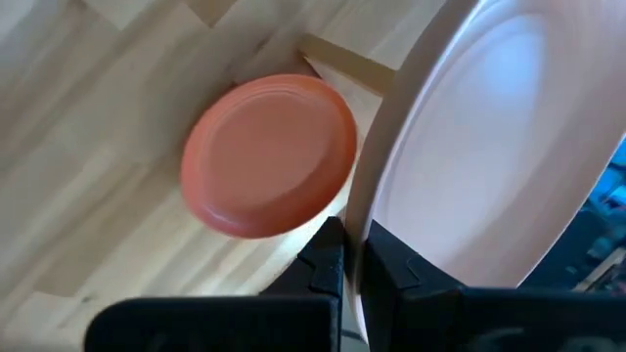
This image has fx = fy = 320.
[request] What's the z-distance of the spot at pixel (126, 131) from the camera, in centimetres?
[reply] 27.8 cm.
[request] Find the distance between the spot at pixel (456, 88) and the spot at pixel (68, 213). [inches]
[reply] 13.4 in.
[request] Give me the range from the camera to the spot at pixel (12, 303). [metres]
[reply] 0.309 m.
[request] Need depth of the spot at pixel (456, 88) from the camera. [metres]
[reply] 0.106 m.
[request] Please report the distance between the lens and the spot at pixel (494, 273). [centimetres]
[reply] 16.4 cm.
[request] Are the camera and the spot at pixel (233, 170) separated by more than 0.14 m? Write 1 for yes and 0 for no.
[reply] 1
